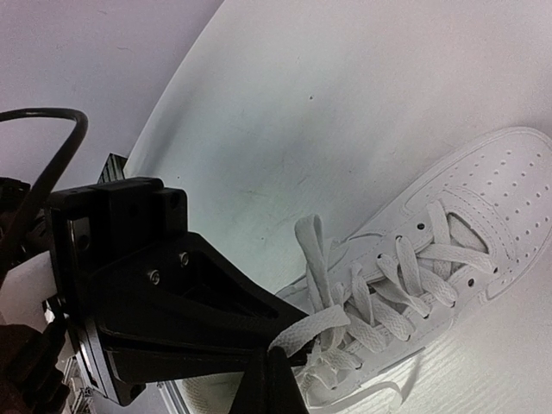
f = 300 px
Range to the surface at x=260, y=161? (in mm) 318 millimeters from the camera.
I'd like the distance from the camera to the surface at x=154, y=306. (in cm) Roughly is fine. I'd say 9 centimeters.
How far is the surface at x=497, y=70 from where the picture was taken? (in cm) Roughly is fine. 17 centimeters, roughly.
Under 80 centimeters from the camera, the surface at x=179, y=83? yes
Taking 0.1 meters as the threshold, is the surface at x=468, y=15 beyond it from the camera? yes
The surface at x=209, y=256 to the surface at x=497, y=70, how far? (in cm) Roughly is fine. Best guess: 25 centimeters.
